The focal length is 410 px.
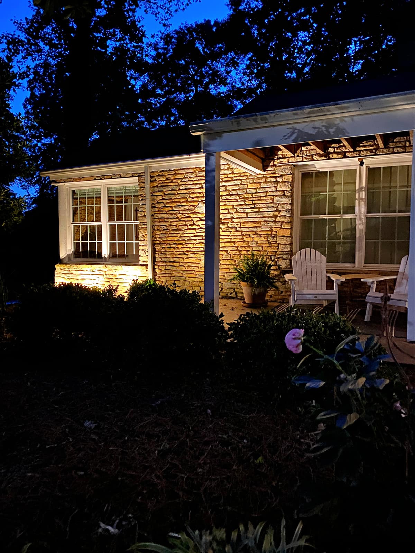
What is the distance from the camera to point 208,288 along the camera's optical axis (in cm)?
514

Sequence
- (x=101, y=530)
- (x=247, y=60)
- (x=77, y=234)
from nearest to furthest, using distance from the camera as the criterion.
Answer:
(x=101, y=530) → (x=77, y=234) → (x=247, y=60)

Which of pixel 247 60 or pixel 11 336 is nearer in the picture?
pixel 11 336

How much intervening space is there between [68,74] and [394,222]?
17405 millimetres

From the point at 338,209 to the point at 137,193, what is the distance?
433cm

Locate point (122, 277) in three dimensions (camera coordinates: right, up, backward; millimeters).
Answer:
(-1833, -26, -8867)

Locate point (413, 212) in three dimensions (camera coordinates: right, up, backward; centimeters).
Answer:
(208, 65, -415)

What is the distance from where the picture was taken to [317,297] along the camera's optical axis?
18.9 ft

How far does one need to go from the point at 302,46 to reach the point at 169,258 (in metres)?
12.5

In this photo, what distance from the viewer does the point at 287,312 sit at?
3627 millimetres

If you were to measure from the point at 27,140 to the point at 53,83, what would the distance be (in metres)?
15.3

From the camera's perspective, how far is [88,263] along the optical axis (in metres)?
9.35

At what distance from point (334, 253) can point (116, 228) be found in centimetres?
480

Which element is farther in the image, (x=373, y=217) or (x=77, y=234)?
(x=77, y=234)

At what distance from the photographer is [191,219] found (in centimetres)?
841

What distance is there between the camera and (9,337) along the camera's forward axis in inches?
215

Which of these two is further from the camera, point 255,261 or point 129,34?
point 129,34

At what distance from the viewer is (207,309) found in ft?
13.0

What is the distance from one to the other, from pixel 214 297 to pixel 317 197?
3410 millimetres

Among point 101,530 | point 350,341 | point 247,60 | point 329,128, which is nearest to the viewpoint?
point 101,530

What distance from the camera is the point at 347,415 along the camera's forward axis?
134 cm

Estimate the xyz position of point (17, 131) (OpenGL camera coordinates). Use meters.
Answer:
(-2.84, 2.17, -6.14)

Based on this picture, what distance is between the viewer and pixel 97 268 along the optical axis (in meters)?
9.08
